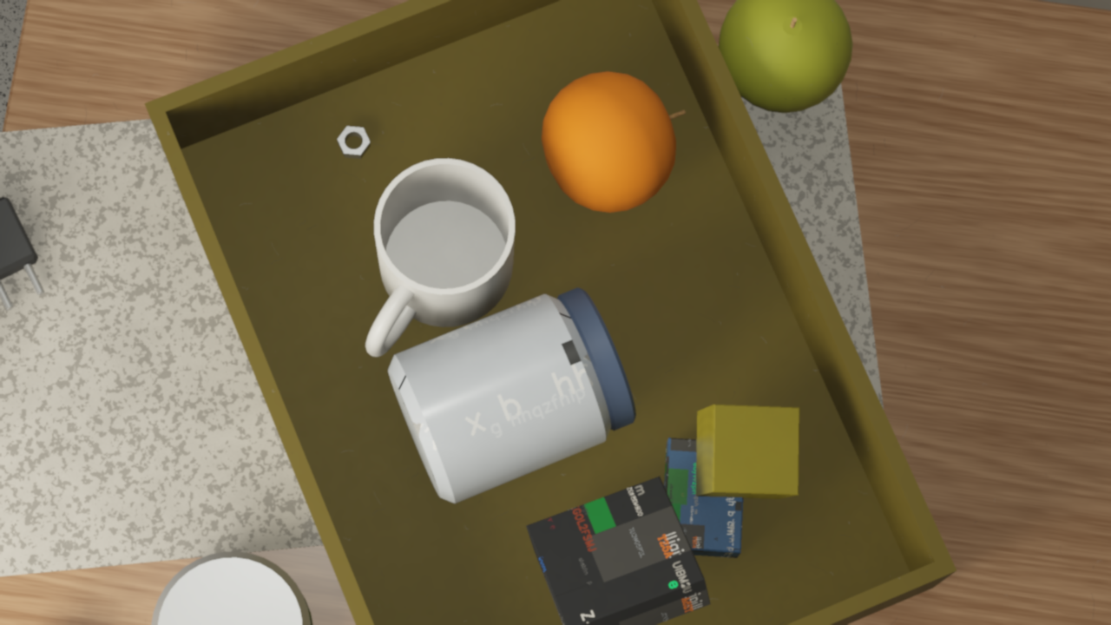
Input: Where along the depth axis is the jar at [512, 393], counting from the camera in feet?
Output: 4.5 feet
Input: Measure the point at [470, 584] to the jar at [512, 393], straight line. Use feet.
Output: 0.4 feet
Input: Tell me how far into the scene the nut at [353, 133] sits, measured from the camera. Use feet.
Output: 4.9 feet
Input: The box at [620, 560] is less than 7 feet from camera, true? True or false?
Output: True
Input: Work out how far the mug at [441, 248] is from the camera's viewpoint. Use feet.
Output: 4.9 feet
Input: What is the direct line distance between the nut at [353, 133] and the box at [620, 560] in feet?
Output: 1.0 feet
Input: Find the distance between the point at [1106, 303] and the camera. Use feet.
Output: 4.9 feet
